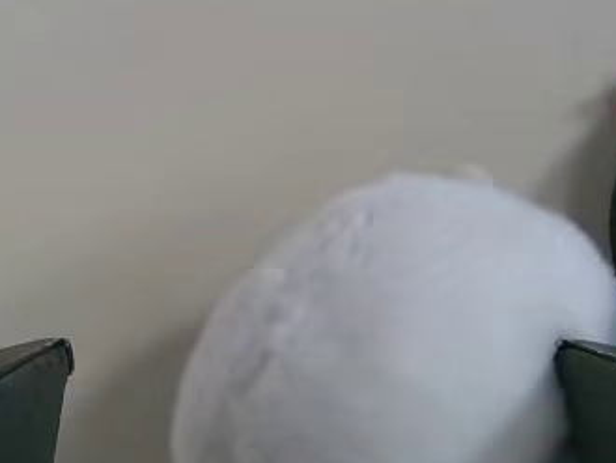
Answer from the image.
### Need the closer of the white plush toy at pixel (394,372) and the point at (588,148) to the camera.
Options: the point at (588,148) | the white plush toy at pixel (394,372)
the white plush toy at pixel (394,372)

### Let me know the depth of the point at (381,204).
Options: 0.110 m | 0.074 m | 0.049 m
0.110 m

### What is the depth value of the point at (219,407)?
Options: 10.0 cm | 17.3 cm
10.0 cm

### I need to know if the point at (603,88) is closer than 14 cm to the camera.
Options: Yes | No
No

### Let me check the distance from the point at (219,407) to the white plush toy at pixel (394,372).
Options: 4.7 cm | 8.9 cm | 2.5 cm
2.5 cm

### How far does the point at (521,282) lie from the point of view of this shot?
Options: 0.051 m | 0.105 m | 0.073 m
0.105 m

